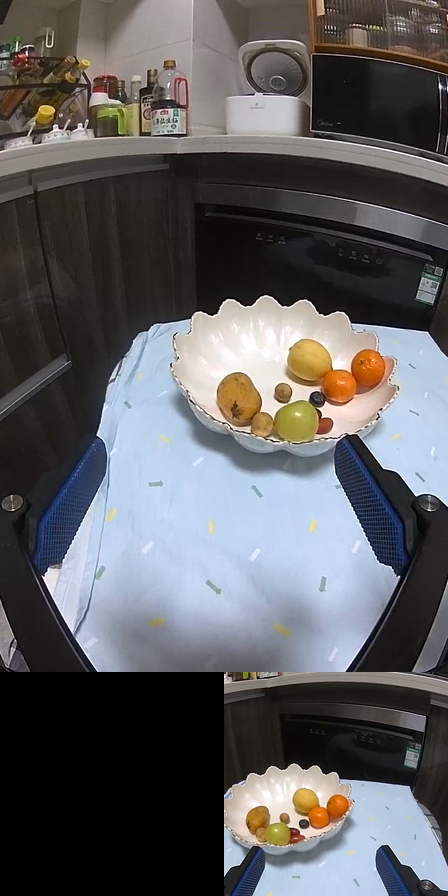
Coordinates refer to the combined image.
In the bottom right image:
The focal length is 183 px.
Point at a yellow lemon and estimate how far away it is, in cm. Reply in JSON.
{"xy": [306, 800], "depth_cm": 38.4}
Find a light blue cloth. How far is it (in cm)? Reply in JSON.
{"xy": [332, 891], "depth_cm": 26.2}
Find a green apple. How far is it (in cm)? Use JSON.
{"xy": [277, 833], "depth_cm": 31.2}
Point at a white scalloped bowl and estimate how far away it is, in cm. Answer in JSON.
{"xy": [273, 787], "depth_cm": 46.4}
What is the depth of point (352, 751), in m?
0.621
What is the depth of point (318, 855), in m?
0.326
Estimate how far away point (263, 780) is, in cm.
45.9
